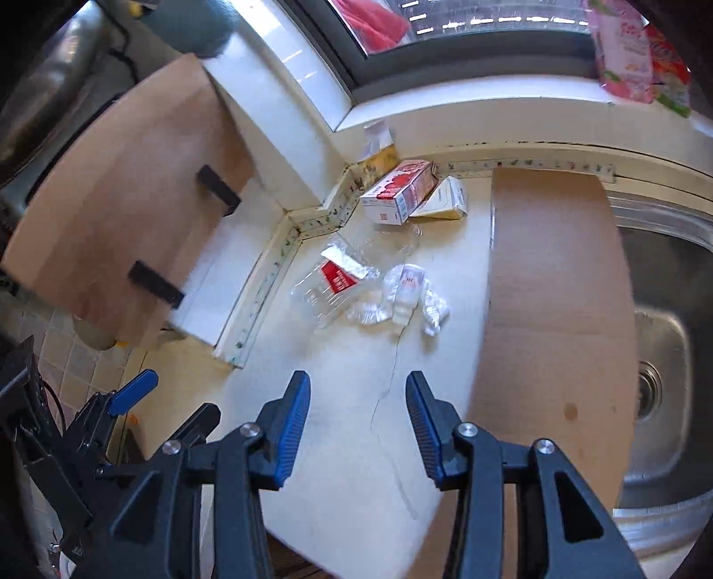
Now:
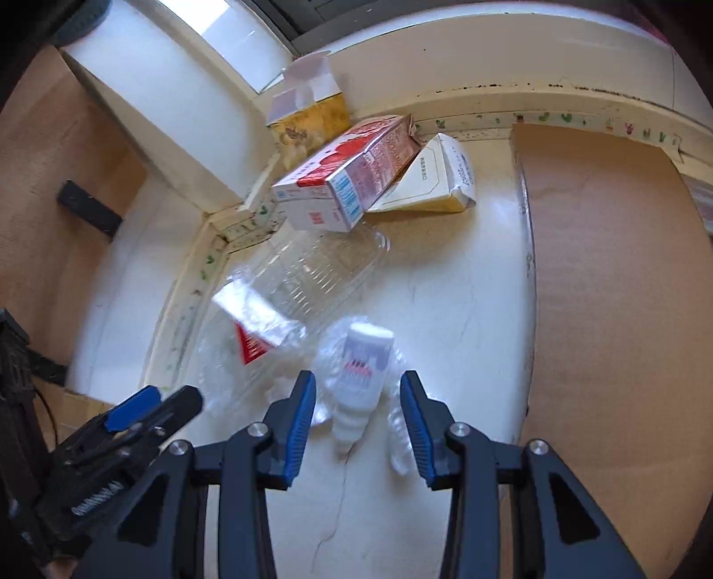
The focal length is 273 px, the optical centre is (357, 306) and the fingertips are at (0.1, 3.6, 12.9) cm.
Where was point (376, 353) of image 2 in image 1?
[417, 275]
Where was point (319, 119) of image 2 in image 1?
[381, 159]
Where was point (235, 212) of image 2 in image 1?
[315, 210]
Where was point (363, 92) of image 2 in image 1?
[404, 142]
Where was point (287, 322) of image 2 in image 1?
[367, 267]
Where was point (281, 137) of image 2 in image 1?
[363, 170]
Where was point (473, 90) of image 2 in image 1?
[471, 146]
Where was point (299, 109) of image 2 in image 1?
[373, 154]
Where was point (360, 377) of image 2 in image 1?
[410, 286]
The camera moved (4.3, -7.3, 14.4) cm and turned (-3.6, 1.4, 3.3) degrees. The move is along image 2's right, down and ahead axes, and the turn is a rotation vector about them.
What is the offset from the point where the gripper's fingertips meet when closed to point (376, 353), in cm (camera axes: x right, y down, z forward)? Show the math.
Match in image 1: (417, 275)
Lens distortion: small
With the camera's turn undone = (417, 275) rotated by (3.6, -1.4, -3.3) degrees = (408, 254)
Disparity in y = 254 - 353 = -99 px
Pixels from centre = 254 - 306 = -52 px
Depth = (focal length · move down - pixels from centre · move ahead) / disparity = (273 · (-7.3) - (-52) · 14.4) / (-99) = (-1992.9 - (-748.8)) / (-99) = -1244.1 / (-99) = 12.6 cm
Right of the camera = (x - centre x) · depth / focal length = (376 - 357) · 12.6 / 273 = 0.9 cm
Down from the camera = (y - centre y) · depth / focal length = (353 - 306) · 12.6 / 273 = 2.2 cm
Offset = (right, down, depth) - fingertips = (0.9, 2.2, 12.6) - (0.1, 3.6, 12.9) = (0.8, -1.4, -0.3) cm
Would the fingertips close on that exact spot? maybe
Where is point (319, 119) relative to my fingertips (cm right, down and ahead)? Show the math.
Match in image 1: (381, 159)
Lens distortion: too large to triangulate
Depth ≈ 17.6 cm
Right of the camera ≈ -3.0 cm
Down from the camera ≈ -14.7 cm
Offset = (right, down, depth) - fingertips = (-3.0, -14.7, 17.6) - (0.1, 3.6, 12.9) = (-3.1, -18.3, 4.7) cm
Would the fingertips close on that exact spot? no
